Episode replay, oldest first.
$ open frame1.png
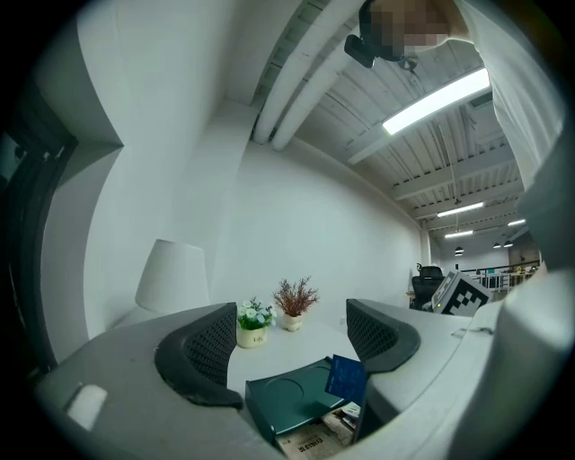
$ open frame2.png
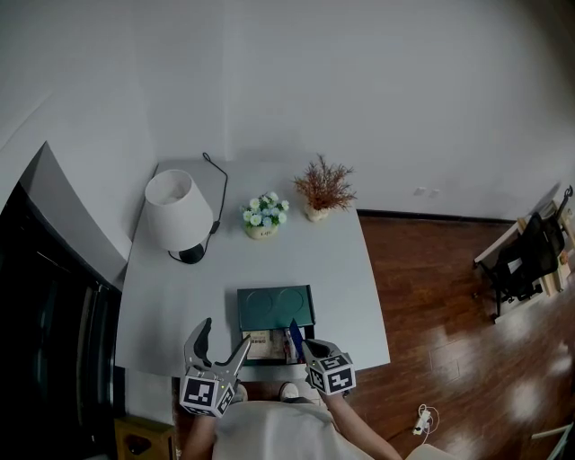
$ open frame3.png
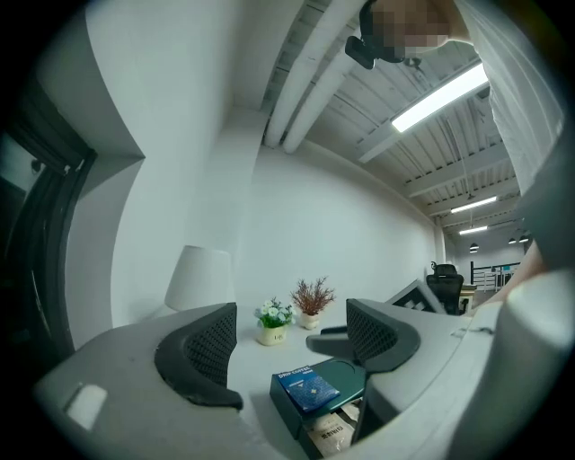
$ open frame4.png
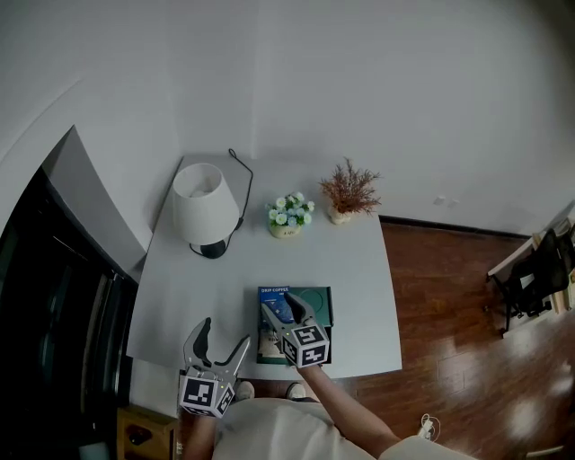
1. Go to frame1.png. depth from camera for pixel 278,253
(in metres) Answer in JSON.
{"answer_m": 1.26}
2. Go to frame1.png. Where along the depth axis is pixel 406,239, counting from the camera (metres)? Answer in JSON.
{"answer_m": 2.72}
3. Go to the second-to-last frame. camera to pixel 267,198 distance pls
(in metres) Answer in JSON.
{"answer_m": 1.29}
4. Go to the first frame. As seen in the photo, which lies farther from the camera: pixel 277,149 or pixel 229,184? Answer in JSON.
{"answer": "pixel 277,149"}
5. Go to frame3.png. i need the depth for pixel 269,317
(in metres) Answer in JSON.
{"answer_m": 0.46}
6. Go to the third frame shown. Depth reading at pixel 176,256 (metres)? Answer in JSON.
{"answer_m": 0.70}
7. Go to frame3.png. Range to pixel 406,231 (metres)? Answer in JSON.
{"answer_m": 2.21}
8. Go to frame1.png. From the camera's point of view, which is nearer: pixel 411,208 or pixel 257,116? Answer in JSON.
{"answer": "pixel 257,116"}
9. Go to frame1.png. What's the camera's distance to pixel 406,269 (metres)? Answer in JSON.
{"answer_m": 2.52}
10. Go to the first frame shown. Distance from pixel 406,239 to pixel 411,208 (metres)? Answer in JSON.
{"answer_m": 1.14}
